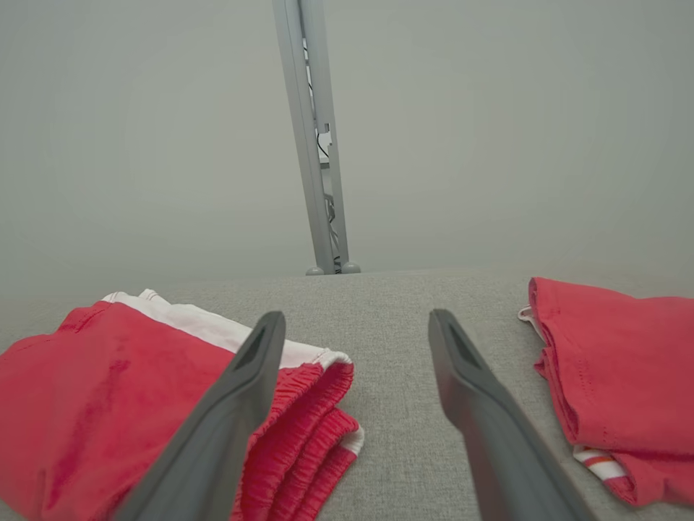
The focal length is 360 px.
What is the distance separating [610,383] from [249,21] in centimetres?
66.7

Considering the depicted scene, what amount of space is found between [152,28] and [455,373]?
2.397 ft

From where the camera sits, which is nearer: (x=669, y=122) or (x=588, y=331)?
(x=588, y=331)

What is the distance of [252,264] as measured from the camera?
734 mm

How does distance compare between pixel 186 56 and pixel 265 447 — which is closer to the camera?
pixel 265 447

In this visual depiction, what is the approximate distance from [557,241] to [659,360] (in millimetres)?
531

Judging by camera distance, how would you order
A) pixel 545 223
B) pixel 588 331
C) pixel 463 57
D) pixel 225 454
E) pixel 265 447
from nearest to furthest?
pixel 225 454, pixel 265 447, pixel 588 331, pixel 463 57, pixel 545 223

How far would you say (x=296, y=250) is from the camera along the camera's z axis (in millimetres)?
720

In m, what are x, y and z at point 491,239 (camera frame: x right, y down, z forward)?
(0.278, -0.041, 0.691)

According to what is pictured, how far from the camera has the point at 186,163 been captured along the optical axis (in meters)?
0.67

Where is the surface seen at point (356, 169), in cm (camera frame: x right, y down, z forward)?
(1.6, -16.4, 66.4)

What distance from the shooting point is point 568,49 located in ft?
1.87

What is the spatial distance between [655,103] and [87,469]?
0.84 m

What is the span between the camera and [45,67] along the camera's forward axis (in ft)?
2.04

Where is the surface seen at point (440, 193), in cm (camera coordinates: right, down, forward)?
(17.2, -12.3, 66.7)

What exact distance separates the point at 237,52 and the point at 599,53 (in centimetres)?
57.5

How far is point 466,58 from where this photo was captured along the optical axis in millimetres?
588

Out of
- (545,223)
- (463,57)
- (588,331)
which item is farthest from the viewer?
(545,223)

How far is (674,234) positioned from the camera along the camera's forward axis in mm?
656

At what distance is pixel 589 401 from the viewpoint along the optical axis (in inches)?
7.31

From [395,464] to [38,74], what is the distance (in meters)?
0.83

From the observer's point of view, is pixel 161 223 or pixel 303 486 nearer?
pixel 303 486

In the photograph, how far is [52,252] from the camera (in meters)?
0.75
